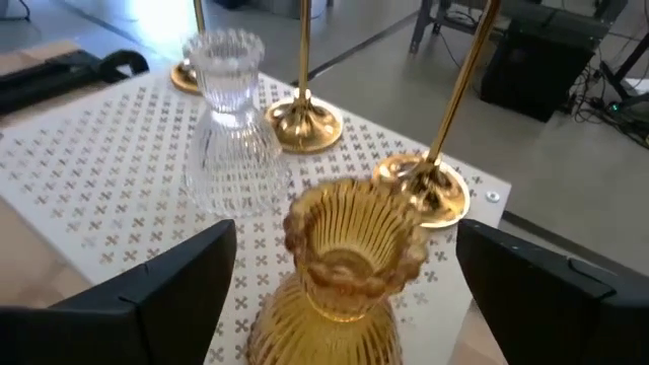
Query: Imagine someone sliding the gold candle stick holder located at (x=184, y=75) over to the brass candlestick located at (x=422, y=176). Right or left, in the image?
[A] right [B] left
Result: [A] right
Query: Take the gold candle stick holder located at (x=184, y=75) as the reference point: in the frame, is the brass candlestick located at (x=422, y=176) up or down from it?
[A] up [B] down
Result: [B] down
